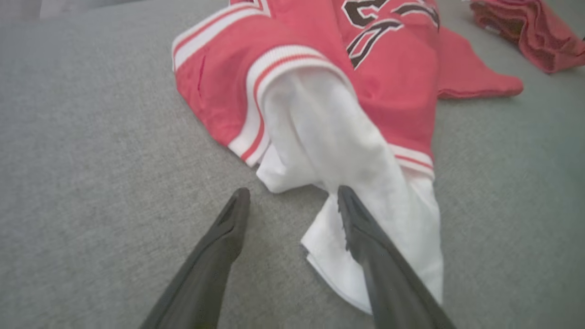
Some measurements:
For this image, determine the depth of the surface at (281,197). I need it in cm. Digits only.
11.0
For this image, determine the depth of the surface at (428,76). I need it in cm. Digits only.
12.2
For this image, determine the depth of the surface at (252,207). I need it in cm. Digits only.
10.6
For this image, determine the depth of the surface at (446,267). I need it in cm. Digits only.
10.9
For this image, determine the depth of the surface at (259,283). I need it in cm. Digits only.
9.1
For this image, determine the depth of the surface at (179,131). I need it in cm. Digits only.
12.2
